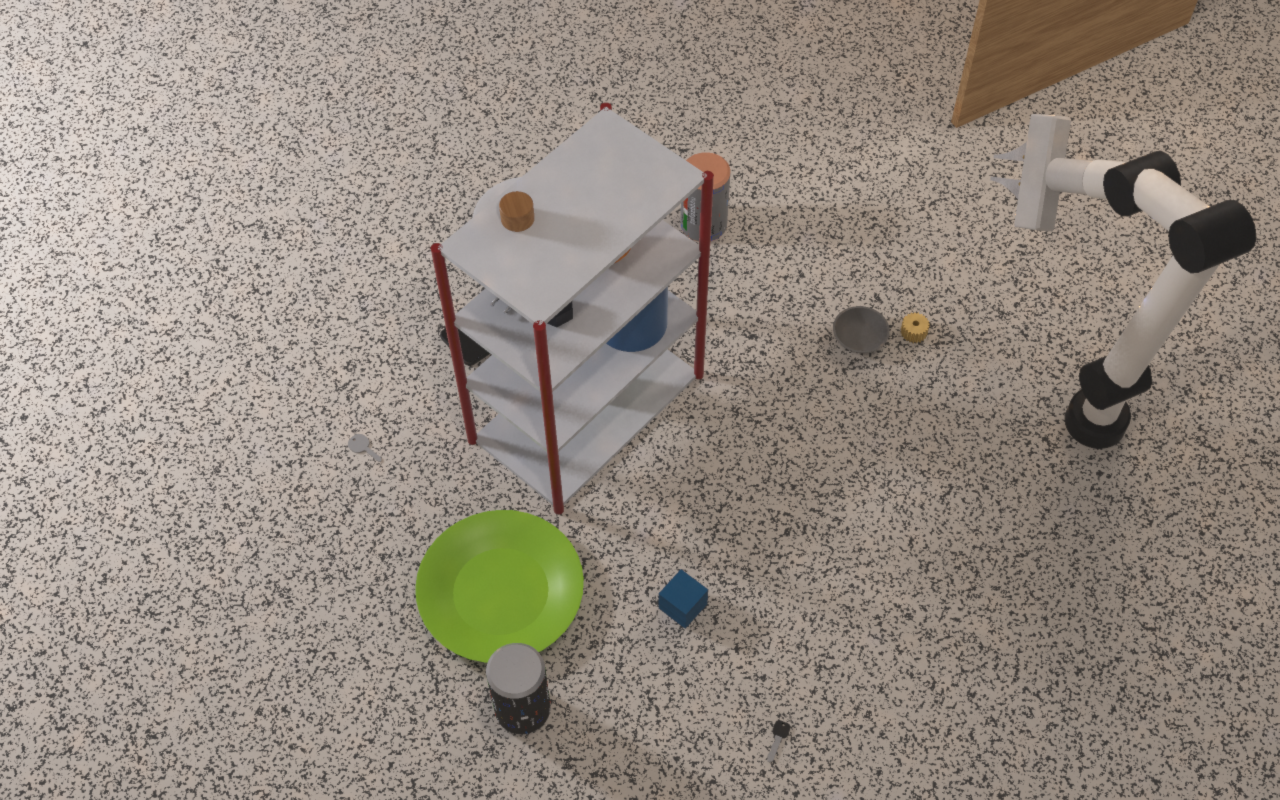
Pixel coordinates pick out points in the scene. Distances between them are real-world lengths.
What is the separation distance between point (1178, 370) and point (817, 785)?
764mm

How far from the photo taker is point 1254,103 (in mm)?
2371

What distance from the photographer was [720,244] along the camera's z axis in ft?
7.344

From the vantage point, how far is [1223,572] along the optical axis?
196.5 centimetres

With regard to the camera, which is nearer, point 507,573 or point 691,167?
point 691,167

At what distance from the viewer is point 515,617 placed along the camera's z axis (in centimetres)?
193.4

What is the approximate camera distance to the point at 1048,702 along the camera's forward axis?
1877 millimetres

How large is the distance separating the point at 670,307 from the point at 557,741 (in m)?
0.553

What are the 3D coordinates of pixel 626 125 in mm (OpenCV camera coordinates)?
(-15, -312, 1814)

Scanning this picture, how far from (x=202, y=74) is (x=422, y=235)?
0.472 m

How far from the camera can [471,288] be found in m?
2.201

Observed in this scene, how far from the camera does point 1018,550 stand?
1.982 m

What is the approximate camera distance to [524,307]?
1.681 meters

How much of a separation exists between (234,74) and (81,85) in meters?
0.229

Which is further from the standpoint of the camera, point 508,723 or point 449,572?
point 449,572

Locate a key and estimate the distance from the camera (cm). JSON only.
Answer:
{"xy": [779, 735], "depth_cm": 185.4}

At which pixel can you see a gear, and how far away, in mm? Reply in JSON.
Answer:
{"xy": [914, 327], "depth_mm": 2136}

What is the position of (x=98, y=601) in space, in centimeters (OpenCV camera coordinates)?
(-66.4, 24.7, 195.4)

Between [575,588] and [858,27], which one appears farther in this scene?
[858,27]
